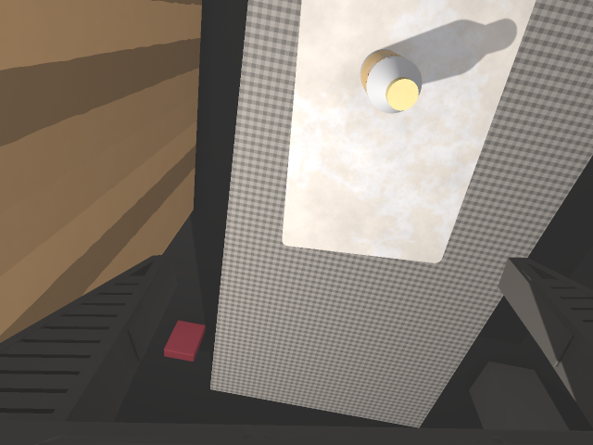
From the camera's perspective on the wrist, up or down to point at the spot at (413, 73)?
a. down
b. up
b
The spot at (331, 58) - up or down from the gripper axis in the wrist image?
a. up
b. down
a
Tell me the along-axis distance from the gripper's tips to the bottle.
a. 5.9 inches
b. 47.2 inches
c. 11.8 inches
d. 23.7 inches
c
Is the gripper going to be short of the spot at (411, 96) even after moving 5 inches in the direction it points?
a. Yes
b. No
a
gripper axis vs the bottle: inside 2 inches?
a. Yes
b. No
b
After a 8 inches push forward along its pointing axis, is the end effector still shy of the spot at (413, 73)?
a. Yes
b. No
a
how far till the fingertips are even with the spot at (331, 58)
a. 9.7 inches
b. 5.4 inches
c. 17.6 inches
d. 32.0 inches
c
